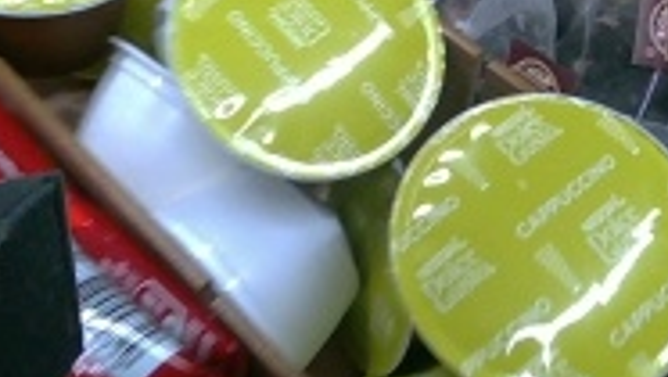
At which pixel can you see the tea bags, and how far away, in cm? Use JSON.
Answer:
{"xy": [626, 44], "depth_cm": 18.2}

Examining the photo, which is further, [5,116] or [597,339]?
[5,116]

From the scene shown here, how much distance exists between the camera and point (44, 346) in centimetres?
8.4

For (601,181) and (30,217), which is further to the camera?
(601,181)

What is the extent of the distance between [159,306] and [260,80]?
4.4cm

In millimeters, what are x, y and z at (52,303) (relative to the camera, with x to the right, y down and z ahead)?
(-30, 12, 85)

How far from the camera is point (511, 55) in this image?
171 mm

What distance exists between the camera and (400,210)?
13.0 centimetres

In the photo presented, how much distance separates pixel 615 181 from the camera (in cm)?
12.9

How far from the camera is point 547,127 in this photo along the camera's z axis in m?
0.133

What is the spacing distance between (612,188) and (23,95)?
0.110m

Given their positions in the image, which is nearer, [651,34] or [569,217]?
[569,217]

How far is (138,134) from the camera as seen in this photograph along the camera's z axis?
17.5 cm

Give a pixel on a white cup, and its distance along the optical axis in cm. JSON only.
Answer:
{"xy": [217, 210], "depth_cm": 16.1}

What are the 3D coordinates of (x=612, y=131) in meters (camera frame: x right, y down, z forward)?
(0.049, -0.010, 0.133)

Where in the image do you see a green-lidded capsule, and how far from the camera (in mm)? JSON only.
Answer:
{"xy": [554, 227], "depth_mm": 126}

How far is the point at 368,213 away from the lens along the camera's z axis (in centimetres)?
16.3

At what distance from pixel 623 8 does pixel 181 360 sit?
129mm

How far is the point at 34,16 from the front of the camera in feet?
0.549

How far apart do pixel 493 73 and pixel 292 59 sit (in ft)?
0.133
